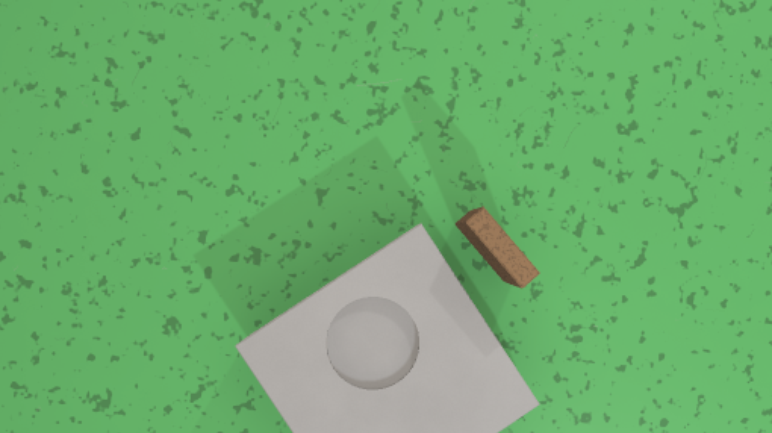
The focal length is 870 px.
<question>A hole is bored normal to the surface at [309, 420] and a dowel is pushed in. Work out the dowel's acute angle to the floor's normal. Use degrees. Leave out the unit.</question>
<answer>0</answer>
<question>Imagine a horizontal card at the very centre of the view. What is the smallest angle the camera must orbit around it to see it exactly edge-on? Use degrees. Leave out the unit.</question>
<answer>89</answer>
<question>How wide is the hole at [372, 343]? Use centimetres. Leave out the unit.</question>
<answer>4</answer>
